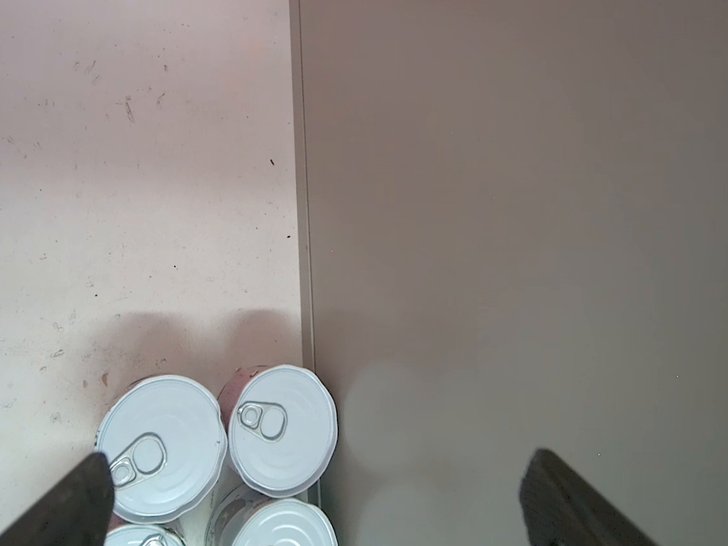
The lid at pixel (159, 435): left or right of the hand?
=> left
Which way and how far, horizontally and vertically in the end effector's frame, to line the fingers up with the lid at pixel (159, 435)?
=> left 3.6 in, then down 5.0 in
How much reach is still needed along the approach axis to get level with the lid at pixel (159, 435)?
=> 4.7 in
